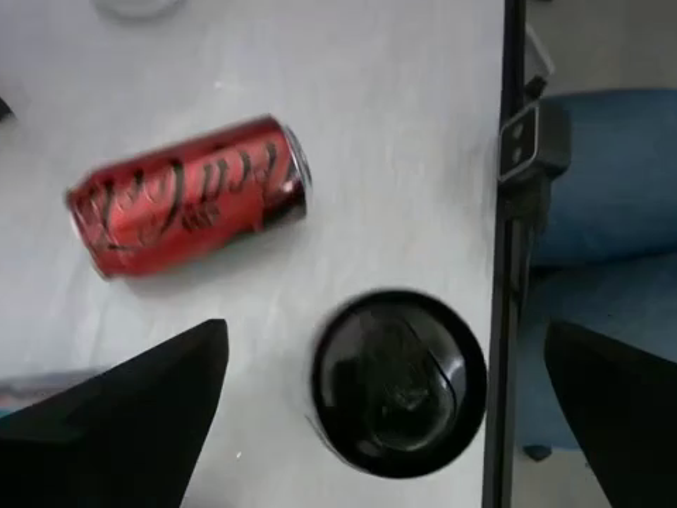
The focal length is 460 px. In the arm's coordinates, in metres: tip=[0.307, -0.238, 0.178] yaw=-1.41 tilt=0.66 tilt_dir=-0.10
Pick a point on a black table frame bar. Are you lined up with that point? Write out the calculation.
Black table frame bar: at (505, 282)
Where the gripper would land if lowered vertically: (353, 349)
Offset right in the picture: about 0.140 m
Offset up in the picture: about 0.060 m
Picture right, in the arm's axes = (cos(yaw), sin(yaw)) = (cos(-1.41), sin(-1.41)) = (0.160, -0.987)
Picture up, in the arm's axes = (-sin(yaw), cos(yaw)) = (0.987, 0.160)
Move = offset right * picture right + offset up * picture up = 0.140 * (0.160, -0.987) + 0.060 * (0.987, 0.160) = (0.082, -0.129) m
Target = tip + move = (0.307, -0.238) + (0.082, -0.129) = (0.389, -0.367) m
Length of the move = sqrt(0.082^2 + (-0.129)^2) = 0.153 m
Lined up (within 0.02 m)? 0.153 >= 0.02, so no
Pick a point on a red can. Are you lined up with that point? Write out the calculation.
Red can: at (191, 198)
Where the gripper would land if lowered vertically: (353, 349)
Offset right in the picture: about -0.064 m
Offset up in the picture: about 0.079 m
Picture right, in the arm's axes = (cos(yaw), sin(yaw)) = (cos(-1.41), sin(-1.41)) = (0.160, -0.987)
Picture up, in the arm's axes = (-sin(yaw), cos(yaw)) = (0.987, 0.160)
Move = offset right * picture right + offset up * picture up = -0.064 * (0.160, -0.987) + 0.079 * (0.987, 0.160) = (0.068, 0.076) m
Target = tip + move = (0.307, -0.238) + (0.068, 0.076) = (0.375, -0.162) m
Length of the move = sqrt(0.068^2 + 0.076^2) = 0.102 m
Lined up (within 0.02 m)? 0.102 >= 0.02, so no
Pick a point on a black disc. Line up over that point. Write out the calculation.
Black disc: at (401, 381)
Where the gripper would land if lowered vertically: (353, 349)
Offset right in the picture: about 0.014 m
Offset up in the picture: about -0.009 m
Picture right, in the arm's axes = (cos(yaw), sin(yaw)) = (cos(-1.41), sin(-1.41)) = (0.160, -0.987)
Picture up, in the arm's axes = (-sin(yaw), cos(yaw)) = (0.987, 0.160)
Move = offset right * picture right + offset up * picture up = 0.014 * (0.160, -0.987) + (-0.009) * (0.987, 0.160) = (-0.007, -0.015) m
Target = tip + move = (0.307, -0.238) + (-0.007, -0.015) = (0.300, -0.253) m
Length of the move = sqrt((-0.007)^2 + (-0.015)^2) = 0.017 m
Already lined up (within 0.02 m)? 0.017 < 0.02, so yes
